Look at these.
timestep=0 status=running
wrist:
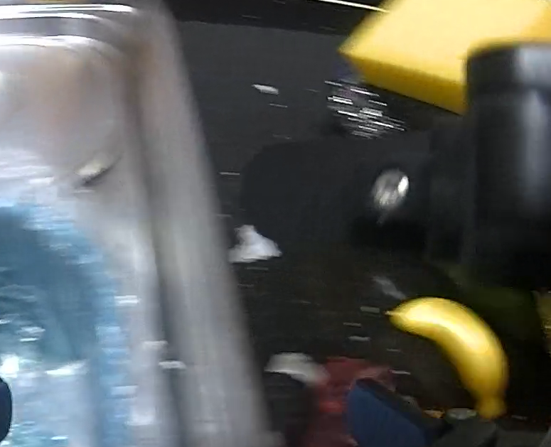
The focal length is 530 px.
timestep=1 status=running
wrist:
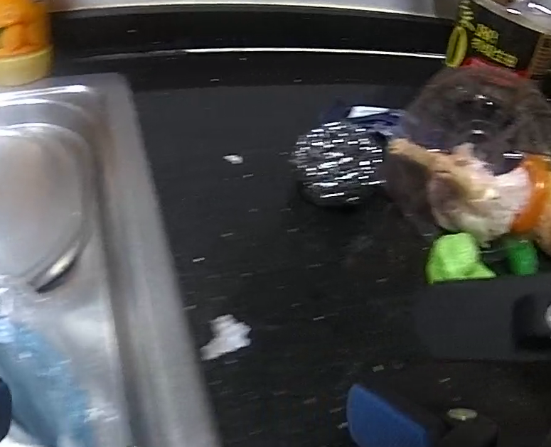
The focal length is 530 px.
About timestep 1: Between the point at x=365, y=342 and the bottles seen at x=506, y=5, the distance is 0.326 m.
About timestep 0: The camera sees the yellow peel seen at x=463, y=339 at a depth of 0.239 m.
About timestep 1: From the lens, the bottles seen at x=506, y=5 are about 0.399 m away.
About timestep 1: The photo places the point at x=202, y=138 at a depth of 0.358 m.
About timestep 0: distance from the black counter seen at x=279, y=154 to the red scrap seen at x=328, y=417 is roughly 0.162 m
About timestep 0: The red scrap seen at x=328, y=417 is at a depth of 0.206 m.
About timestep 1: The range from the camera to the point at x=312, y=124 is 0.395 m.
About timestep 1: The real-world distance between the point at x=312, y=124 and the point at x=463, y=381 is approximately 0.222 m.
